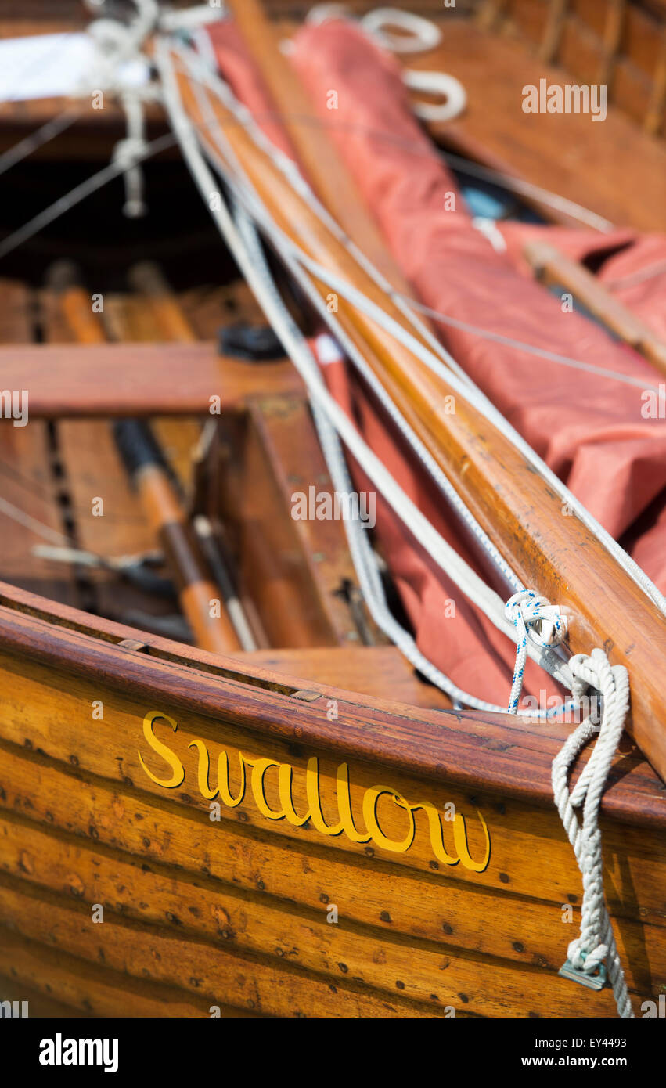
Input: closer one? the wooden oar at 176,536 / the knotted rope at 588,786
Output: The knotted rope is closer.
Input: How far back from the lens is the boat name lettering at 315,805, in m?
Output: I'd estimate 1.374 m.
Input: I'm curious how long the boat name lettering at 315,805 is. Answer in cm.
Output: I'd guess 28.2 cm.
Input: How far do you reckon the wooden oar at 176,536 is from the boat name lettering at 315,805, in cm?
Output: The distance is about 83.2 cm.
